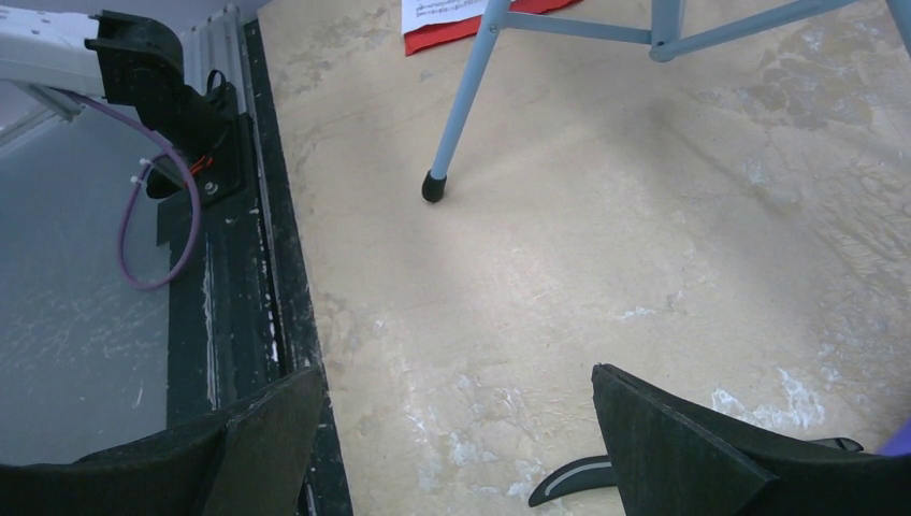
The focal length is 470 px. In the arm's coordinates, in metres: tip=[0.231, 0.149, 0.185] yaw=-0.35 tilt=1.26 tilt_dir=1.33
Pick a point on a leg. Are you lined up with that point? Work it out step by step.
Leg: at (473, 74)
Spot straight below the gripper: (549, 451)
Offset right in the picture: about -0.012 m
Offset up in the picture: about 0.231 m
Picture right, in the arm's axes = (cos(yaw), sin(yaw)) = (cos(-0.35), sin(-0.35)) = (0.939, -0.343)
Picture up, in the arm's axes = (-sin(yaw), cos(yaw)) = (0.343, 0.939)
Move = offset right * picture right + offset up * picture up = -0.012 * (0.939, -0.343) + 0.231 * (0.343, 0.939) = (0.068, 0.221) m
Goal = tip + move = (0.231, 0.149) + (0.068, 0.221) = (0.299, 0.370) m
Distance to move = sqrt(0.068^2 + 0.221^2) = 0.231 m
Lined up (within 0.02 m)? 0.231 >= 0.02, so no
